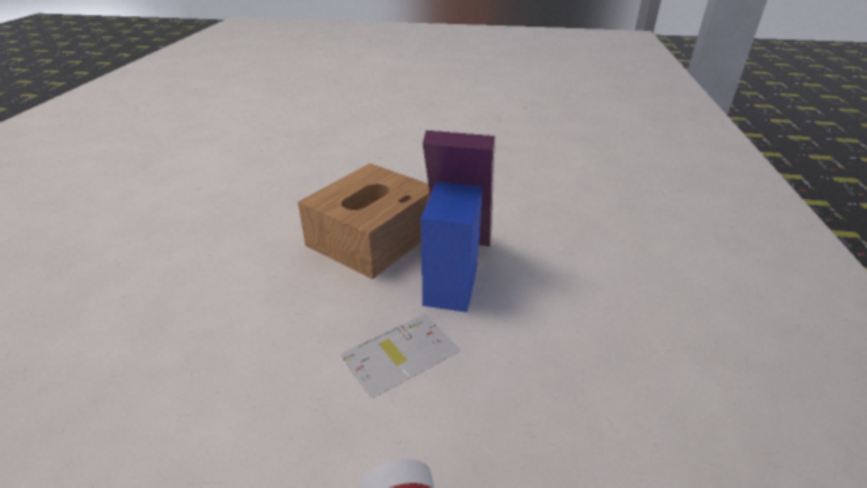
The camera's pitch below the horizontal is 35°.
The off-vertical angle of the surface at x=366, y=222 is 89°.
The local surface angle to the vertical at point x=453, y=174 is 24°.
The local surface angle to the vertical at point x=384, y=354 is 90°.
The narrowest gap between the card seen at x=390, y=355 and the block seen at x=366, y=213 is 7 centimetres.
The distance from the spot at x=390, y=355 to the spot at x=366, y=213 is 15 centimetres.
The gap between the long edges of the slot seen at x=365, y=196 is 3 centimetres.
